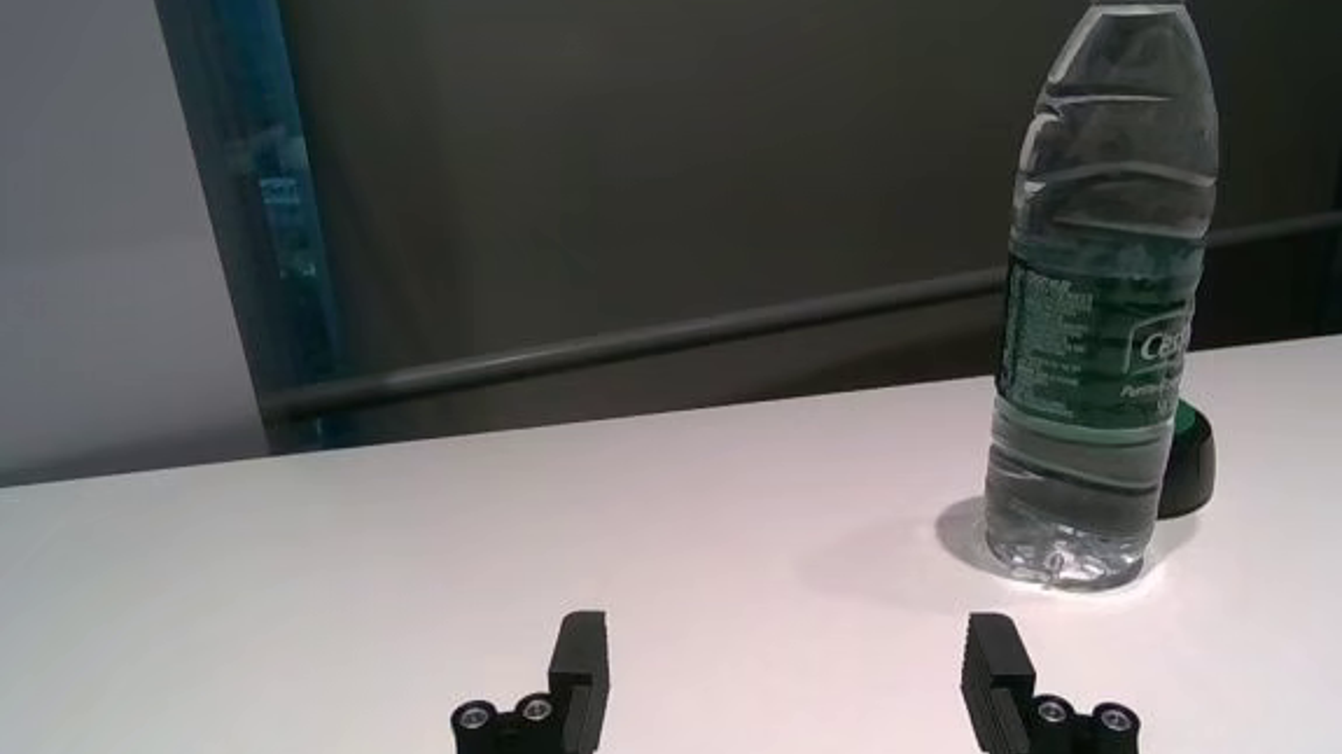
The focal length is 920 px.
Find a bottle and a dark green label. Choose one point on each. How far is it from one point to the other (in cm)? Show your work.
Bottle: pixel (1112, 206), depth ≈ 28.1 cm
Dark green label: pixel (1091, 351), depth ≈ 29.8 cm
Difference in the image plane ≈ 4.4 cm
Depth difference = 29.8 - 28.1 = 1.7 cm
Total distance = sqrt(difference in the image plane^2 + depth difference^2) = sqrt(4.4^2 + 1.7^2) = 4.7 cm
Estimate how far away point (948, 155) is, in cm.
96.1
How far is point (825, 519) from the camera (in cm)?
38.3
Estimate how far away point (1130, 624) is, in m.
0.312
